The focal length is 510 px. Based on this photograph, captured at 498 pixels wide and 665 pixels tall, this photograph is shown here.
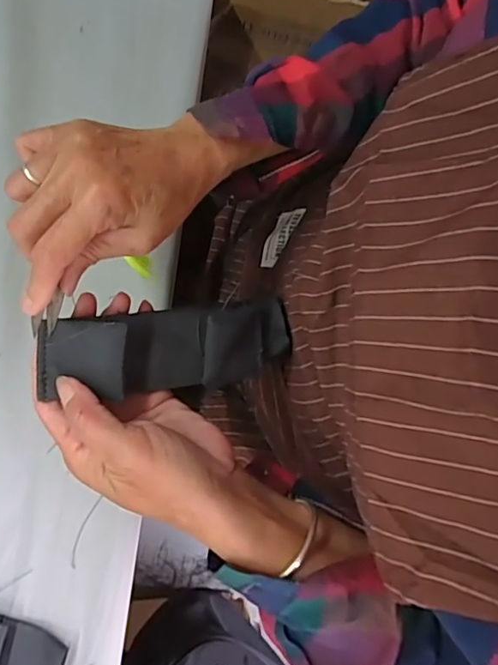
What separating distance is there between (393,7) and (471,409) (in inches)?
10.68

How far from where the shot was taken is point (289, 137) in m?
0.308

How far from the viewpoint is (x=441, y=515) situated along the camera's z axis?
238mm

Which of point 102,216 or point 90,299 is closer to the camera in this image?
point 102,216

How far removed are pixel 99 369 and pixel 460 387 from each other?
0.591 feet

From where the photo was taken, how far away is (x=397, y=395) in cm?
23.9

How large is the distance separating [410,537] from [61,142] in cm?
24.4

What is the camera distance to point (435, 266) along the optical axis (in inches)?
8.91

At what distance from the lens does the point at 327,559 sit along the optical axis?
319 mm

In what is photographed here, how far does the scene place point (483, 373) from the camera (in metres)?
0.204

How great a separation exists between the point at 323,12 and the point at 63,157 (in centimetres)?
36.3

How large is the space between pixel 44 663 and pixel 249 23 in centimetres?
59.6

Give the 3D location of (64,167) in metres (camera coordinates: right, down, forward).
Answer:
(-0.098, -0.089, 0.245)

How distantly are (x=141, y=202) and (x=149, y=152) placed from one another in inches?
1.34

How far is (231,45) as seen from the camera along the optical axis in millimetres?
548

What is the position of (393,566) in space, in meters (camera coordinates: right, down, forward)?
(0.056, 0.091, 0.259)

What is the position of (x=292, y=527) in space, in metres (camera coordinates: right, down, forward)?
(0.018, 0.097, 0.317)

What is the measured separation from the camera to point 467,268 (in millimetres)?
213

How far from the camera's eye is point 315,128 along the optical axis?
1.043ft
